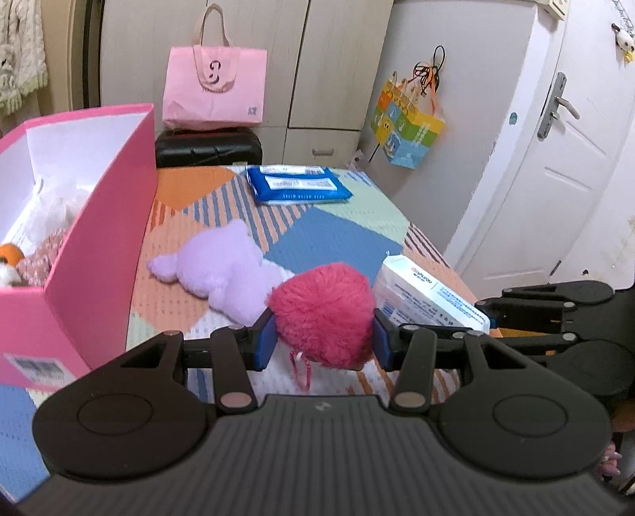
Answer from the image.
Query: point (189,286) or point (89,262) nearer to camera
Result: point (89,262)
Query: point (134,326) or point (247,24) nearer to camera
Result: point (134,326)
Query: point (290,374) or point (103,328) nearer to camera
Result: point (103,328)
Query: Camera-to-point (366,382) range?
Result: 0.198 m
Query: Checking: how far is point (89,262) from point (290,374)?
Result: 0.149 m
